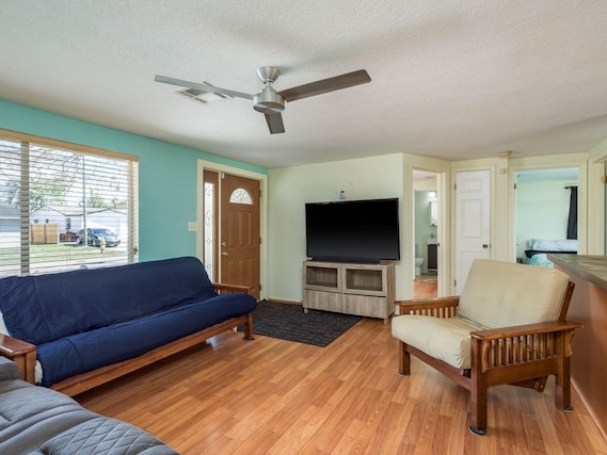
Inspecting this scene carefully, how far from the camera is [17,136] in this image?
97.0 inches

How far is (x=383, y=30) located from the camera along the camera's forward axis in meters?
1.56

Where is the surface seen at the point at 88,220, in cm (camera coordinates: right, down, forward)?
(-204, -7, 294)

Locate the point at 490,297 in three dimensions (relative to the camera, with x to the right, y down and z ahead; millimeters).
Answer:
(1487, 561, 2498)

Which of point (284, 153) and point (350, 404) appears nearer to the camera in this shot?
point (350, 404)

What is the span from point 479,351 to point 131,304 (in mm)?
2768

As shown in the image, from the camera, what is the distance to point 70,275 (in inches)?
102

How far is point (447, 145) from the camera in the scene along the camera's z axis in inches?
151

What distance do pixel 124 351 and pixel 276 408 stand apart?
1.14 metres

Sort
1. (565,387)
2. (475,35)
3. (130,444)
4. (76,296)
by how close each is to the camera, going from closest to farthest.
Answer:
(130,444) < (475,35) < (565,387) < (76,296)

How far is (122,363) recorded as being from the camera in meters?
2.24

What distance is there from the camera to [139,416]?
6.73ft

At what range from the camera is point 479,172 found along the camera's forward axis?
4.64 metres

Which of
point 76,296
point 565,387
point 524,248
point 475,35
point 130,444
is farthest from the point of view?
point 524,248

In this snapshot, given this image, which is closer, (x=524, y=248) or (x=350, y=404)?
(x=350, y=404)

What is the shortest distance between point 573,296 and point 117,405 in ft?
11.6

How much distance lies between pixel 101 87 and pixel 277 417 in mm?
2547

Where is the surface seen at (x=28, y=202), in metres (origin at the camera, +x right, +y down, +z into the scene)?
(-2.25, -0.20, 2.55)

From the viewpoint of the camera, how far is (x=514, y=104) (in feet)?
8.33

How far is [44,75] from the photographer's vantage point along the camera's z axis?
198cm

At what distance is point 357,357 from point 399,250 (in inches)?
65.2

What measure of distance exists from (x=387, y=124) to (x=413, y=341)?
1963mm

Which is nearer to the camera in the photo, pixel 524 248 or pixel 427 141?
pixel 427 141
